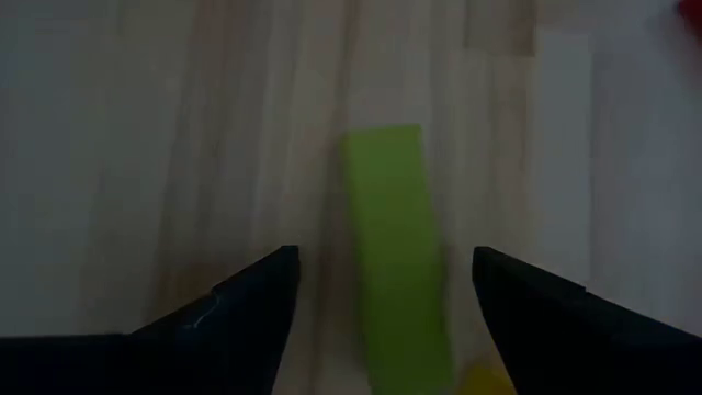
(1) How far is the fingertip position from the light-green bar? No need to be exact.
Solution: Looks like 0.01 m.
